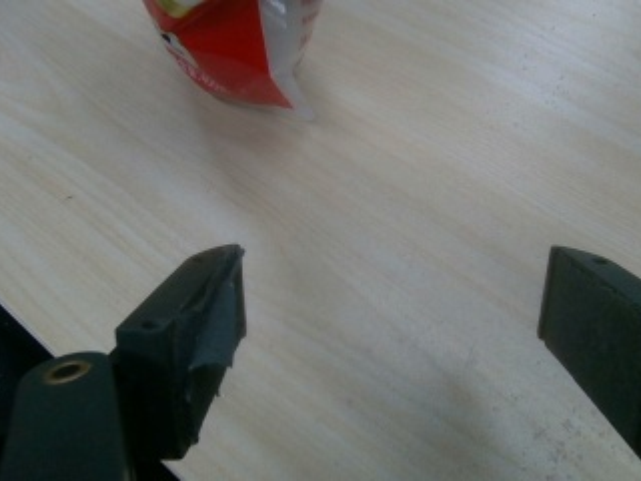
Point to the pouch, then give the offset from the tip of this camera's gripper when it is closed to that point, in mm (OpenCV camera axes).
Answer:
(233, 47), offset (-45, -68, 29)

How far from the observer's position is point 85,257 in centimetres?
15.7

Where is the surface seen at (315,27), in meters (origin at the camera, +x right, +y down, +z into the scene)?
(-0.002, -0.105, 0.214)

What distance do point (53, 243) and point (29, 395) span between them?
0.377 feet

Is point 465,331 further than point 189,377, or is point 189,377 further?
point 465,331

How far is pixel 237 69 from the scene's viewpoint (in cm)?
14.9

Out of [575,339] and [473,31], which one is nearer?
[575,339]

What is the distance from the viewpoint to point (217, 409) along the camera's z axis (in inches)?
5.12

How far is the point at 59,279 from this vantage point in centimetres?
15.3

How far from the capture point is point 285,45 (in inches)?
5.63

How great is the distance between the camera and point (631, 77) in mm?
193

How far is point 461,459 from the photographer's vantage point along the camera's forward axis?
0.394 ft

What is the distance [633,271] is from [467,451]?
0.088 metres

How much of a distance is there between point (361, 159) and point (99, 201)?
0.100 m

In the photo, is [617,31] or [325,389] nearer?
[325,389]

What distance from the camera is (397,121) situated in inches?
7.20

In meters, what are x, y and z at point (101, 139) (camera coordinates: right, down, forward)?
(-0.089, -0.041, 0.183)

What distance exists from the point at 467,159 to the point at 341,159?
0.051 metres
